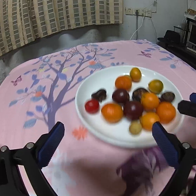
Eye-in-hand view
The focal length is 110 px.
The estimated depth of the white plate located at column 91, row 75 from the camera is 29.9 cm.
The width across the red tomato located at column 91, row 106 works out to 3.3 cm.
